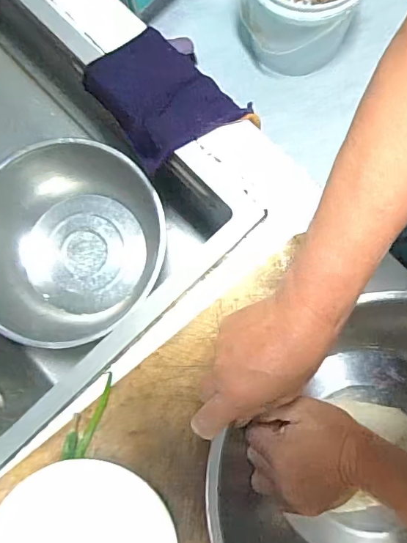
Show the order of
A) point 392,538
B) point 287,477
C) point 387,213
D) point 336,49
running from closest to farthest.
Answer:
point 387,213 → point 287,477 → point 392,538 → point 336,49

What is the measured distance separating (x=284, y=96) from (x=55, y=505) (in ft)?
4.11

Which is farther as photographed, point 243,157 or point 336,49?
point 336,49

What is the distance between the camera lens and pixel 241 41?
138.3cm

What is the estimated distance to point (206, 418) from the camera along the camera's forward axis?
313mm

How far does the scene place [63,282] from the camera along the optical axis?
684mm

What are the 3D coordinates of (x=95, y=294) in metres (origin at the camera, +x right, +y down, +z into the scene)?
(-0.169, 0.037, 0.683)

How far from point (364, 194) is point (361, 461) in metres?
0.20

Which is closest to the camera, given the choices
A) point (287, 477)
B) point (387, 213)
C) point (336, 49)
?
point (387, 213)

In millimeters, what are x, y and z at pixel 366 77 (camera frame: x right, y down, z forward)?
(483, -577, 1294)

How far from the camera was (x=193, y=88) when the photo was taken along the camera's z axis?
504 millimetres

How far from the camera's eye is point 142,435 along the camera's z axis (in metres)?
0.43

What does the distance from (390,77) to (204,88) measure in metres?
0.29

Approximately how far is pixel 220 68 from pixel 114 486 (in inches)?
50.74

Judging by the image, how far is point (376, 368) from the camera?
426 millimetres

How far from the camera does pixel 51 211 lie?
0.70 meters

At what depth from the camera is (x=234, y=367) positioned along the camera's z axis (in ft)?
1.00

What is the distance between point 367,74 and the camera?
4.260 feet

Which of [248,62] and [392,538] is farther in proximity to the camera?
[248,62]

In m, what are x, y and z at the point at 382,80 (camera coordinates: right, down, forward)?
(0.106, -0.113, 0.257)

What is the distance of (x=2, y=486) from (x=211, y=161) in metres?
0.40

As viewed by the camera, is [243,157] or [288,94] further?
[288,94]

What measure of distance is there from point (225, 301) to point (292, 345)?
15.2 cm
